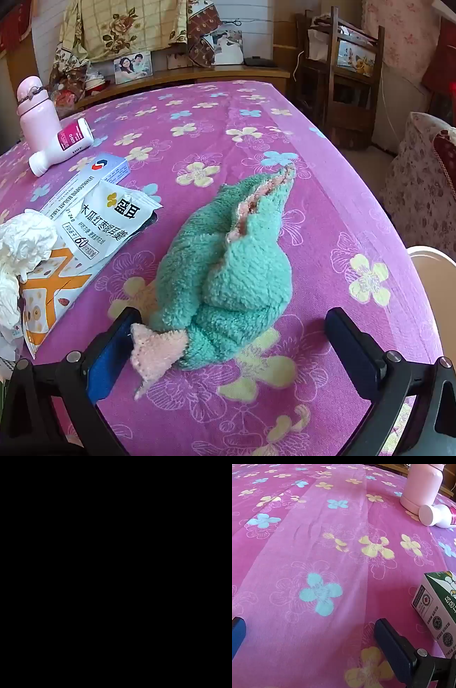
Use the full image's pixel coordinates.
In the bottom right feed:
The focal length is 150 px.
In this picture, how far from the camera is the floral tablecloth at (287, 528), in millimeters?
Depth: 174 millimeters.
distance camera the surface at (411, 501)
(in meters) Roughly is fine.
0.25 meters or so.
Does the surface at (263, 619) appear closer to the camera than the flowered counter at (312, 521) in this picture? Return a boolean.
True
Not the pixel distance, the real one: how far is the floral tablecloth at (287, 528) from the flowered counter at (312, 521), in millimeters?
Just about 35 millimeters.
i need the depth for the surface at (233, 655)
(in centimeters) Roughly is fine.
The depth is 7 centimeters.
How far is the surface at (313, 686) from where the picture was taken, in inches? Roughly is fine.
Maybe 3 inches.
